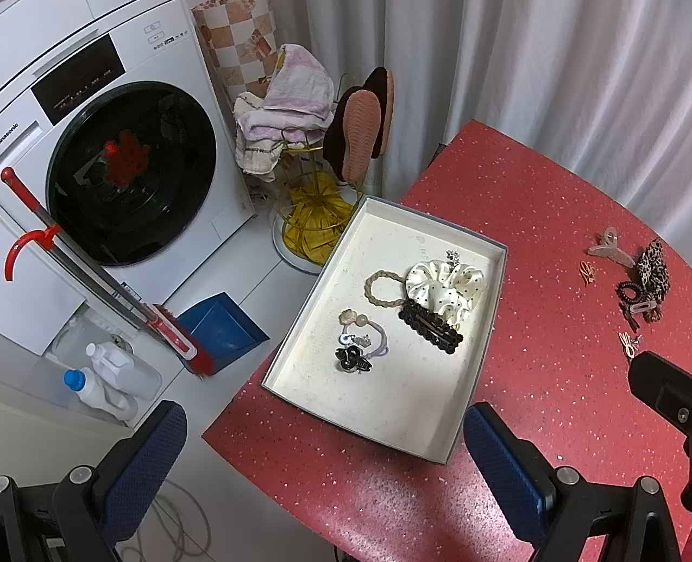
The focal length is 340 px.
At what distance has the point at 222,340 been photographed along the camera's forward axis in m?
0.991

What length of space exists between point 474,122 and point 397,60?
10.23 inches

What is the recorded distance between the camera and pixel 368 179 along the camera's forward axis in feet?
3.587

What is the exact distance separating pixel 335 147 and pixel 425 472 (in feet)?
2.125

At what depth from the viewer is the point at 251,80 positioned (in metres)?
0.813

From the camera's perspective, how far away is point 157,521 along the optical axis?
685 mm

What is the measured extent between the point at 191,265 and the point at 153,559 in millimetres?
977

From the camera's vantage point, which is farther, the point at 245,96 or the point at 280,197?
the point at 280,197

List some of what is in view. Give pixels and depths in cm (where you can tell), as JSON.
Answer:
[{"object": "white dotted scrunchie", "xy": [442, 284], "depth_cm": 39.5}, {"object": "beige braided tie", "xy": [384, 290]}, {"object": "shallow cream tray", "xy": [353, 371], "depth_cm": 36.5}, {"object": "red table", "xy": [565, 328], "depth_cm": 39.3}, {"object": "black barrette", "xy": [429, 327], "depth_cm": 38.1}, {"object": "red-handled broom", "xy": [103, 284], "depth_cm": 54.8}]

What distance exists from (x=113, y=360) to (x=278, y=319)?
0.526m

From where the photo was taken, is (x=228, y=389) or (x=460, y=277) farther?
(x=228, y=389)

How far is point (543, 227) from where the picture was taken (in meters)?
0.484

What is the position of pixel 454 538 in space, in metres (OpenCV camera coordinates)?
(0.124, 0.273, 0.271)

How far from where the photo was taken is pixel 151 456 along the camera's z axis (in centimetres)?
7.2

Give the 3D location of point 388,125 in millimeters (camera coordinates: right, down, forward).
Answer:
(109, -391, 779)

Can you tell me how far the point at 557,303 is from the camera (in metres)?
0.412

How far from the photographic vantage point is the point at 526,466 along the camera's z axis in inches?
2.67

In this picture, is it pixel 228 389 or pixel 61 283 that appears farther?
pixel 228 389
